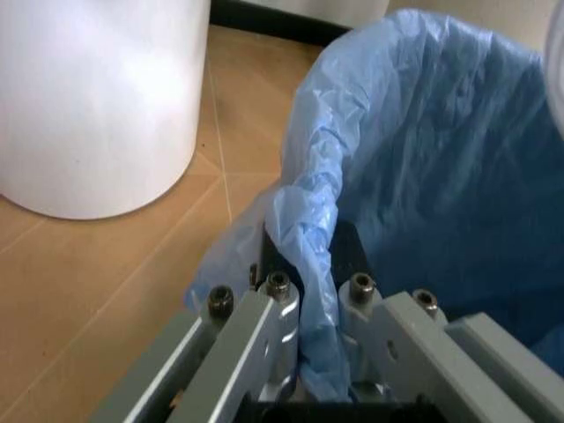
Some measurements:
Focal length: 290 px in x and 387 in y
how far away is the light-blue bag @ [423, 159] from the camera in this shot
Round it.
Roughly 18 centimetres from the viewpoint.

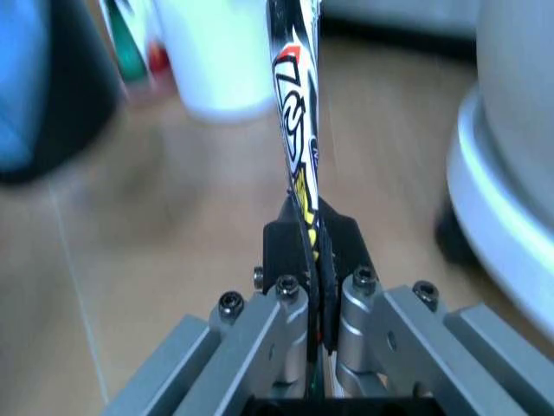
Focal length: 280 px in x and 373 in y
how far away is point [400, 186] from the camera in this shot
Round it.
Roughly 42 centimetres from the viewpoint.

